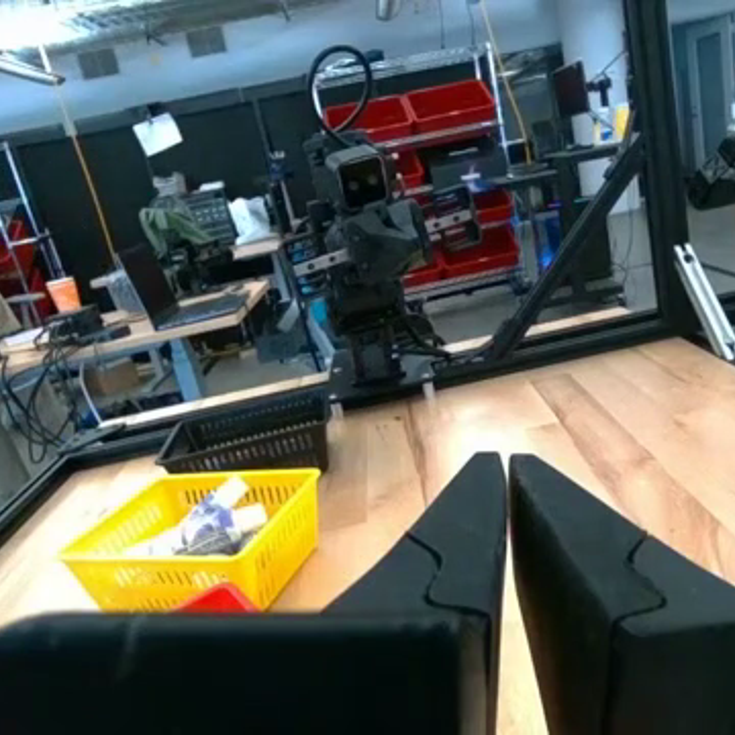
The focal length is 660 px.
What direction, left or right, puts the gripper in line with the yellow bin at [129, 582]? left
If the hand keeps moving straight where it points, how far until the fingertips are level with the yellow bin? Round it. ~25 cm
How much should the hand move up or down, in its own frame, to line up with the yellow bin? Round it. 22 cm down
